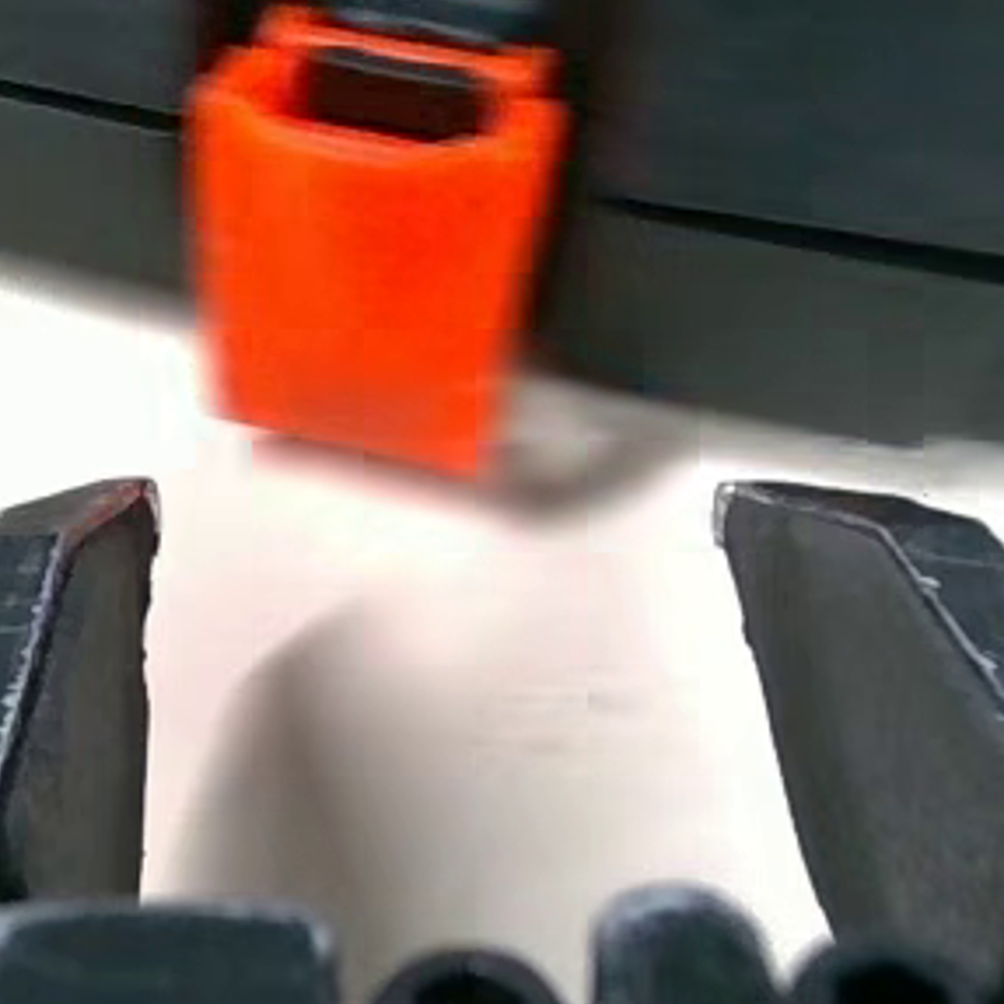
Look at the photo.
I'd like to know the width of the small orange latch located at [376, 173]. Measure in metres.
I'd put it at 0.029 metres.

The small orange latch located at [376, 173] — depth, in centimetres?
10.8 centimetres from the camera.

